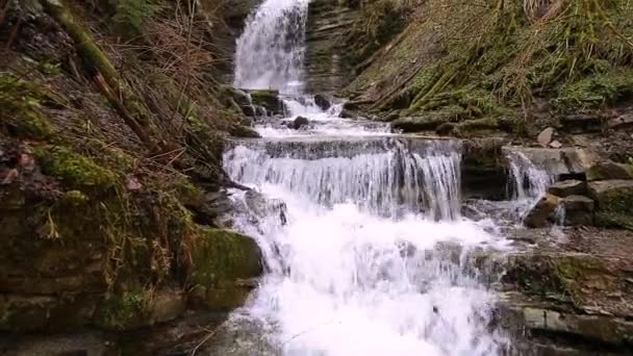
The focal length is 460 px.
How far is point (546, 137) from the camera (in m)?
7.24
